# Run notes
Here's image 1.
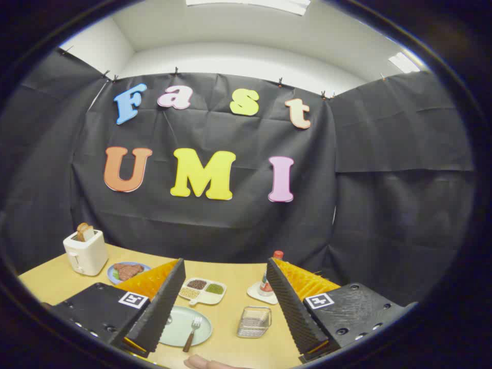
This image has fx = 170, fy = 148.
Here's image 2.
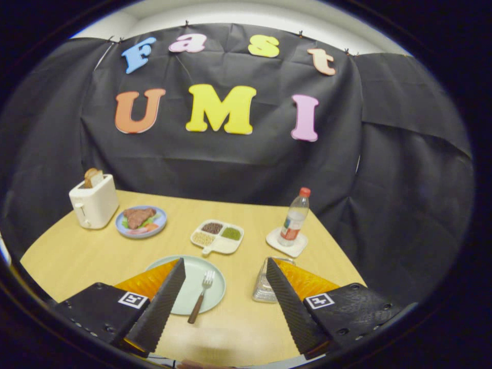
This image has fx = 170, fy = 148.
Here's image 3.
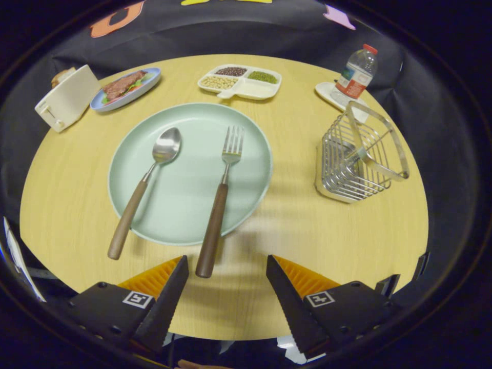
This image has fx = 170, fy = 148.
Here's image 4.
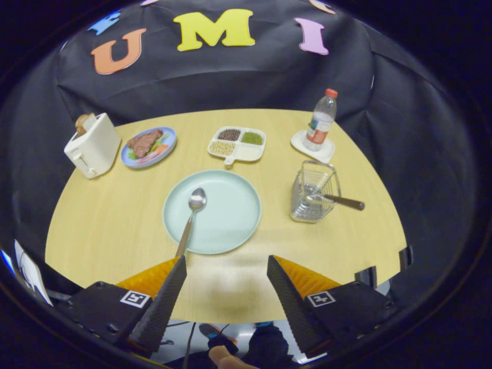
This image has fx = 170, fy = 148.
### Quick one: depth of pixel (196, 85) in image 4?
About 60.1 cm.

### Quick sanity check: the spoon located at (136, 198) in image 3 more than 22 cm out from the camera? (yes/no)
No.

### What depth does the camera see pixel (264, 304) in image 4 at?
About 20.8 cm.

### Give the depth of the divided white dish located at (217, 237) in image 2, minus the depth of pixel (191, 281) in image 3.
36.8 cm.

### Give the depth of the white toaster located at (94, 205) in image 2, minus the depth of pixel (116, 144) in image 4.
-8.3 cm.

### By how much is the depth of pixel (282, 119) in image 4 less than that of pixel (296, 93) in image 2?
11.9 cm.

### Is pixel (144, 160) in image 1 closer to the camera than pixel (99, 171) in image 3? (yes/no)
No.

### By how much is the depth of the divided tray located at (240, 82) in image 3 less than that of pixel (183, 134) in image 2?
48.0 cm.

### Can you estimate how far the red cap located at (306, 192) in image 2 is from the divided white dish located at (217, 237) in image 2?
About 32.0 cm.

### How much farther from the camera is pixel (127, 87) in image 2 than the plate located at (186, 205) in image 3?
40.6 cm.

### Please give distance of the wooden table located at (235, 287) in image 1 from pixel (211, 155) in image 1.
About 76.7 cm.

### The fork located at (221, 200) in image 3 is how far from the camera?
About 16.7 cm.

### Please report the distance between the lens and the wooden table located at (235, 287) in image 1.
About 54.0 cm.

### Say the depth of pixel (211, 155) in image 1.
About 89.3 cm.

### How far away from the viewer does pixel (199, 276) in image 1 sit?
About 58.8 cm.

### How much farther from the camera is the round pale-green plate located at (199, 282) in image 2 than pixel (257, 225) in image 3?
14.3 cm.

